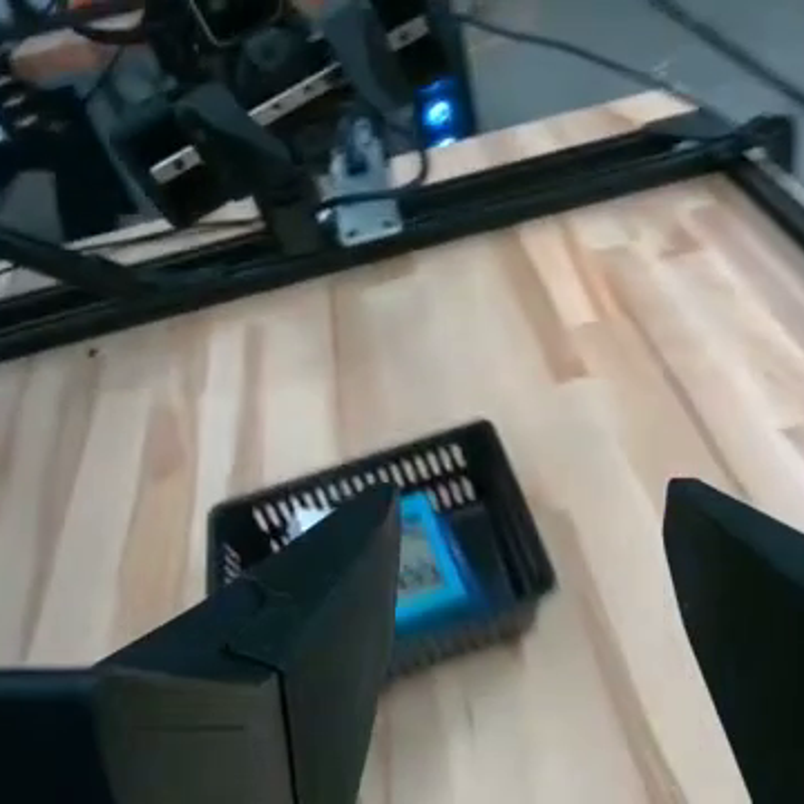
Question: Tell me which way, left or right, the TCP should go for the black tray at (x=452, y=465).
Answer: Left.

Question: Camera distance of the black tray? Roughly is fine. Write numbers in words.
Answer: Forty centimetres.

